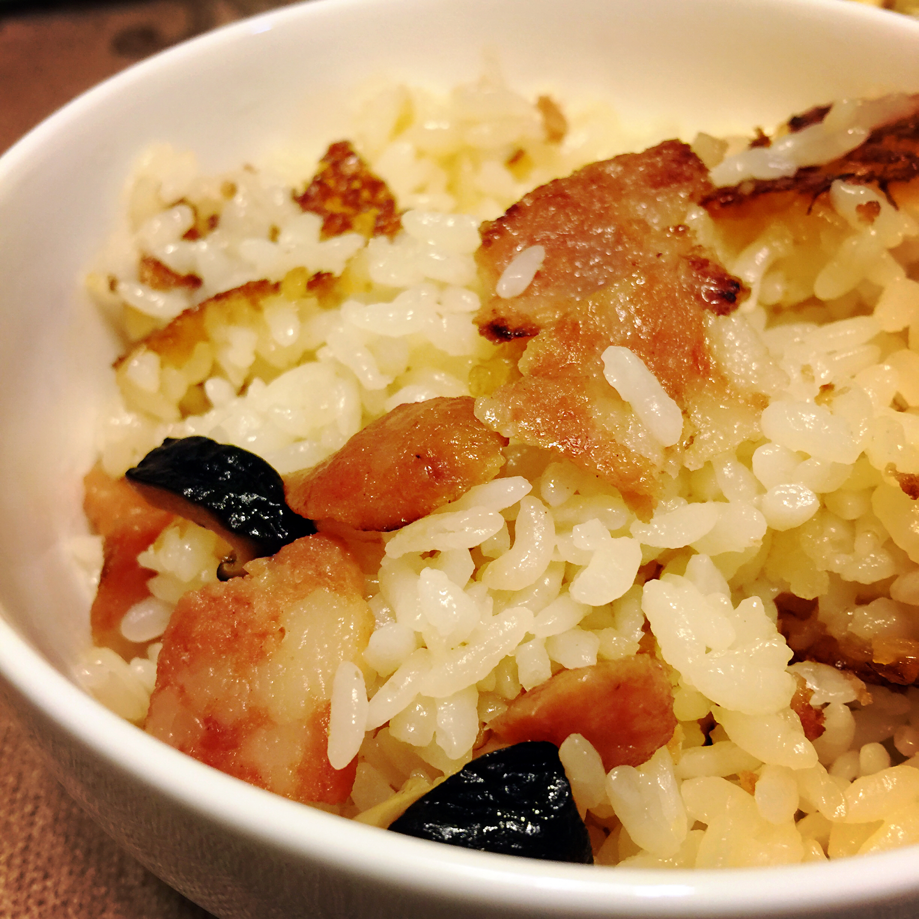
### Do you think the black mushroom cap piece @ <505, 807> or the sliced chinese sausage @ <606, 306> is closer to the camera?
the black mushroom cap piece

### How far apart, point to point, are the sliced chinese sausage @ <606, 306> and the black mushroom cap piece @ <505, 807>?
roughly 4.3 centimetres

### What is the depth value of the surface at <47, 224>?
roughly 12.6 centimetres

